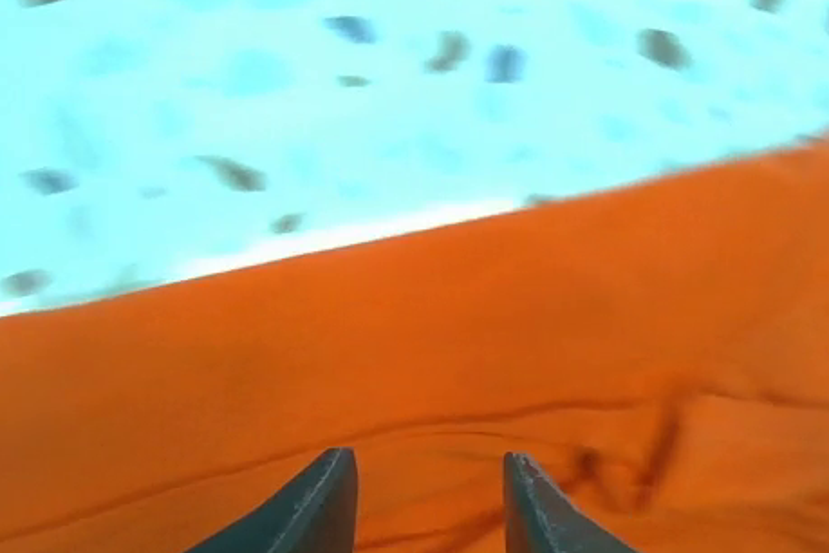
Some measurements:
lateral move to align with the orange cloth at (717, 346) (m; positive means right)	+0.107
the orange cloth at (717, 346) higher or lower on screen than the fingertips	higher
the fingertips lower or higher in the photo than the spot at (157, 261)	lower
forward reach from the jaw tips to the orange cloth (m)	0.104
